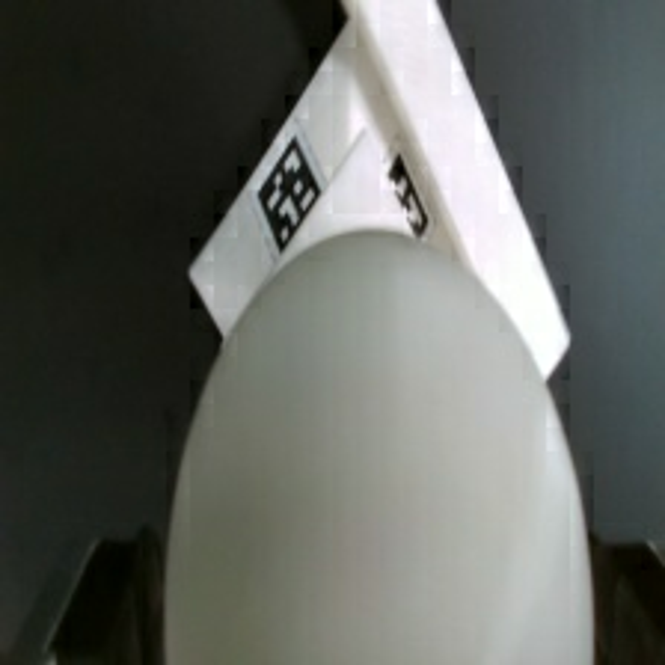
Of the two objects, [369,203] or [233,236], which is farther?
[233,236]

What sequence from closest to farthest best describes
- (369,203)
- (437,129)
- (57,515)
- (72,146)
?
(369,203) → (437,129) → (72,146) → (57,515)

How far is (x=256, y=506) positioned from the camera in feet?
0.198

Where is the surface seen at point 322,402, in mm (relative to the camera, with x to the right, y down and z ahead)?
(-2, 5, 61)

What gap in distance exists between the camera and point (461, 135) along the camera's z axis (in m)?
0.166

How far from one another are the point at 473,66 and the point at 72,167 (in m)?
0.164

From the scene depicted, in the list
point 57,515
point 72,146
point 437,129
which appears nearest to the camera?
point 437,129

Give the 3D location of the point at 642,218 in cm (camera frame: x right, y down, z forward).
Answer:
(13.5, -2.7, 20.8)

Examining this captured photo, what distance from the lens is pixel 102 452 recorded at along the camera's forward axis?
0.205 m

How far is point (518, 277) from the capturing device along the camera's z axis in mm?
175

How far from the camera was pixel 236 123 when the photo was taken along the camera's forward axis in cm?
19.0

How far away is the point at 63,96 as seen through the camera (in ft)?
0.604

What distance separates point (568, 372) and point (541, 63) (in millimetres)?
78

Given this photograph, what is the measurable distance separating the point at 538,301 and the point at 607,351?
6.2cm

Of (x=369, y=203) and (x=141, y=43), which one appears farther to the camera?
(x=141, y=43)

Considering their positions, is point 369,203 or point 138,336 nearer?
point 369,203

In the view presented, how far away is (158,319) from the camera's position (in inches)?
7.83

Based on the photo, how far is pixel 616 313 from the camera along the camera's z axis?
21.3cm

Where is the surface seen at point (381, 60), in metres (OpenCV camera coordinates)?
(0.015, -0.052, 0.163)

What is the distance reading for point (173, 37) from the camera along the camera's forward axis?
7.23 inches

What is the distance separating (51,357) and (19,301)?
18mm

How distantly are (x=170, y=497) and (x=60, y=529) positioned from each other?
1.93 inches
